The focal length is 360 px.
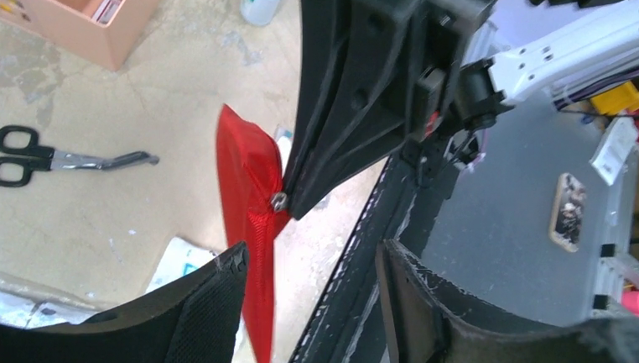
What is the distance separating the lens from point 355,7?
12.9cm

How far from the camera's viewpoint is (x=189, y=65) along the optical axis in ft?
1.531

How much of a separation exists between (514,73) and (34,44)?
552 millimetres

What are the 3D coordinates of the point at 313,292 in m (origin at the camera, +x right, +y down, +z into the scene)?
(-0.007, 0.143, 0.463)

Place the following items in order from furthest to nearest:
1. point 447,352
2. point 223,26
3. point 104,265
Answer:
1. point 223,26
2. point 104,265
3. point 447,352

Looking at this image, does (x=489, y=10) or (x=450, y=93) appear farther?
(x=450, y=93)

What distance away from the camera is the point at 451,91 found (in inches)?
7.03

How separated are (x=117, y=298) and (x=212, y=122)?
225mm

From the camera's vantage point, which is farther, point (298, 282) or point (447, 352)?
point (298, 282)

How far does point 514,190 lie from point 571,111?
28.9cm

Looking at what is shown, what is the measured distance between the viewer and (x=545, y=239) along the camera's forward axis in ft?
2.120

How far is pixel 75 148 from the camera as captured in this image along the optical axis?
0.397m

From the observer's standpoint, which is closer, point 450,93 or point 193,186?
point 450,93

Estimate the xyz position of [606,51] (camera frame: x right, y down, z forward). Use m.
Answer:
(0.312, -0.141, 0.373)

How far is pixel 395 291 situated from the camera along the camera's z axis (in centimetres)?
12.4

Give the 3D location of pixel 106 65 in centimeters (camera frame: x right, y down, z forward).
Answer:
(-24.1, -13.1, 42.0)

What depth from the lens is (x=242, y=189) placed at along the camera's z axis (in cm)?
19.6

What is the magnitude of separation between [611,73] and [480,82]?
0.407 metres

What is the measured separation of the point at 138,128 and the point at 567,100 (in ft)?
2.639

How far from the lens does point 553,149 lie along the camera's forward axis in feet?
2.347

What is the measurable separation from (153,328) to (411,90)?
0.141 metres

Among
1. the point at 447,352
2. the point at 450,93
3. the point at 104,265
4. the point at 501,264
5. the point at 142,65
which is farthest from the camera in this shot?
the point at 501,264

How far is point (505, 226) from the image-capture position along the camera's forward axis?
0.612 meters
